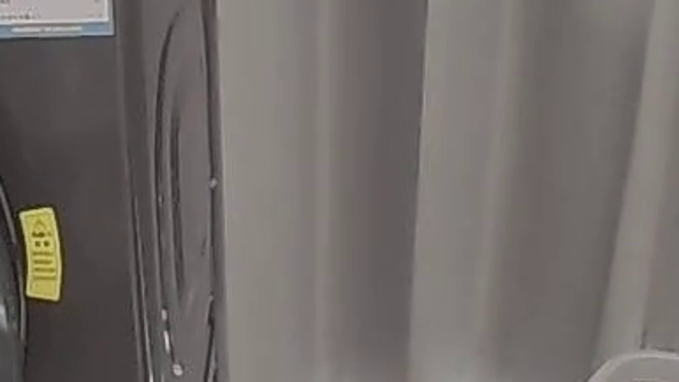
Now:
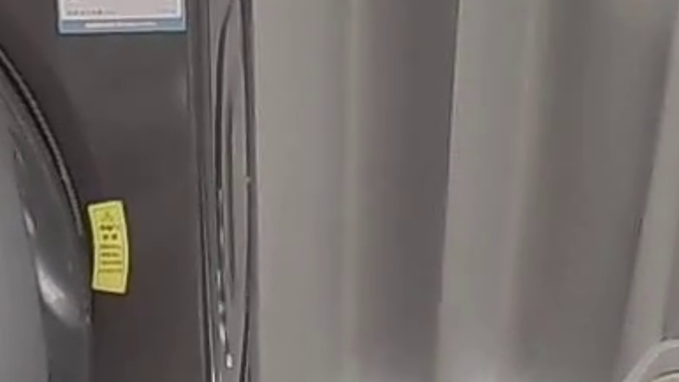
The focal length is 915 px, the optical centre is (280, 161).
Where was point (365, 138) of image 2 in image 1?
[336, 140]
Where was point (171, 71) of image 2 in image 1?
[102, 76]
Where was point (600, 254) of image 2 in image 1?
[576, 258]
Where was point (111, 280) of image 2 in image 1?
[44, 287]
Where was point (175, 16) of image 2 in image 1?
[103, 21]
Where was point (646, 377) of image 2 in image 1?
out of view
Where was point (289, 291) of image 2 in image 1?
[258, 294]
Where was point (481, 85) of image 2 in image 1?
[451, 87]
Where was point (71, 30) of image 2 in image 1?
out of view
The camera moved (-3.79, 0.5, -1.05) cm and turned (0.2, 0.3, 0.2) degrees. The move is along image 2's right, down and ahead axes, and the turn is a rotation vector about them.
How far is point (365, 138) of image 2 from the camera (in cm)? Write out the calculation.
In image 1: (336, 140)
Lens distortion: small
Corrected for the turn = (336, 140) rotated by (-0.2, -0.3, -0.2) degrees = (331, 143)
Shift in x = 331 - 365 = -34 px
Pixels from centre = 331 - 280 = 51 px
Depth = (focal length * move right - pixels from centre * move ahead) / shift = (915 * (-3.79) - 51 * (-1.05)) / (-34) = (-3467.85 - (-53.55)) / (-34) = -3414.3 / (-34) = 100.4 cm
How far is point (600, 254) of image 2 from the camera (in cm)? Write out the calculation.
In image 1: (576, 258)
Lens distortion: too large to triangulate
Depth ~ 101.2 cm
